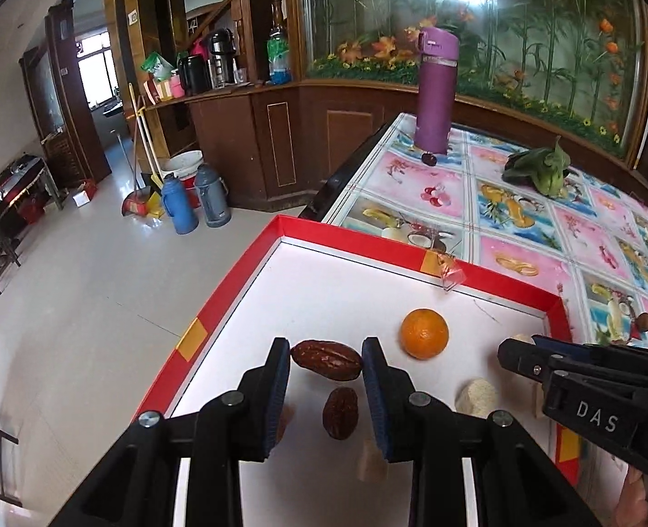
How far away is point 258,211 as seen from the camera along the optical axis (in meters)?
1.626

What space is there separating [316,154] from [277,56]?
57.5 cm

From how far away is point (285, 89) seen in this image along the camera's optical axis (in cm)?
116.4

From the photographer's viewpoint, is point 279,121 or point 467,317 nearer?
point 467,317

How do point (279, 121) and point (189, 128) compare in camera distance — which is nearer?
point (279, 121)

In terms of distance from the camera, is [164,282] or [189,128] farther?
[189,128]

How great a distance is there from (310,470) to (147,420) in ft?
0.335

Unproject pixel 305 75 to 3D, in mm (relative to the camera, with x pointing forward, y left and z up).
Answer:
(1164, 90, 936)

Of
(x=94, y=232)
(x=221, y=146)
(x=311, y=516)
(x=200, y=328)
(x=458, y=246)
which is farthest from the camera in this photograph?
(x=94, y=232)

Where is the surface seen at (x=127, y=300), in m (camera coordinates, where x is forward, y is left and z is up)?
(1.182, 1.019, -0.176)

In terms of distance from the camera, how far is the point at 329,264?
23.1cm

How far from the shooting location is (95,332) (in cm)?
103.5

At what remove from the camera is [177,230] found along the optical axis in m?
1.512

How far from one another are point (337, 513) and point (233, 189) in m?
1.660

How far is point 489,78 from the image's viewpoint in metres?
0.903

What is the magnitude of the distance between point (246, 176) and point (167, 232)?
0.619m

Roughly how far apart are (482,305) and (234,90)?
4.668 ft

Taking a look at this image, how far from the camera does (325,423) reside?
131 millimetres

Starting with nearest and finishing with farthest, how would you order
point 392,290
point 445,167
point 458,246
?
point 392,290 → point 458,246 → point 445,167

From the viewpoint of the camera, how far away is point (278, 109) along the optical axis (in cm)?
122.5

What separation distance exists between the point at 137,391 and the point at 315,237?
109.3 cm

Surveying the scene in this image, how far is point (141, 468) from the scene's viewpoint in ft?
0.138

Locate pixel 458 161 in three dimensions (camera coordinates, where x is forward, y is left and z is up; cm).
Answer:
(41.2, -22.4, 17.3)
